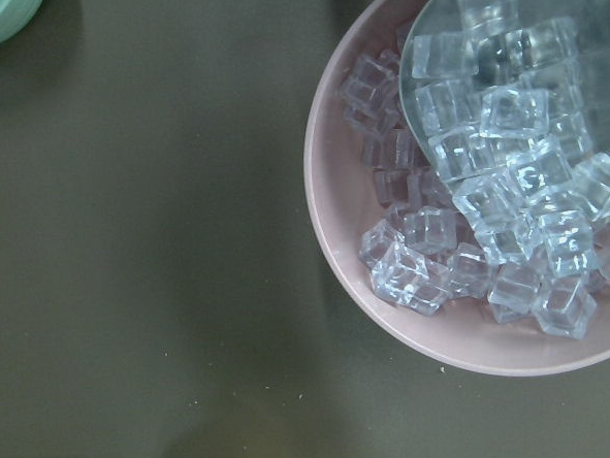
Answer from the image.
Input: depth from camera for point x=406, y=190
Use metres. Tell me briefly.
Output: Seen from the camera, point x=406, y=190 lies at a depth of 0.286 m.
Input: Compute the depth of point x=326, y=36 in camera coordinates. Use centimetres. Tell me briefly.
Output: Point x=326, y=36 is at a depth of 31.4 cm.
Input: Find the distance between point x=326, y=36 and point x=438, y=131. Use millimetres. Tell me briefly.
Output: The direct distance between point x=326, y=36 and point x=438, y=131 works out to 124 mm.
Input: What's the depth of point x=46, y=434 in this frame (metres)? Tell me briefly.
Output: Seen from the camera, point x=46, y=434 lies at a depth of 0.348 m.
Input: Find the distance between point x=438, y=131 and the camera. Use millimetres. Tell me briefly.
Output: Point x=438, y=131 is at a depth of 233 mm.
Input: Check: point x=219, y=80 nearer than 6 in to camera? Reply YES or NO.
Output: NO.
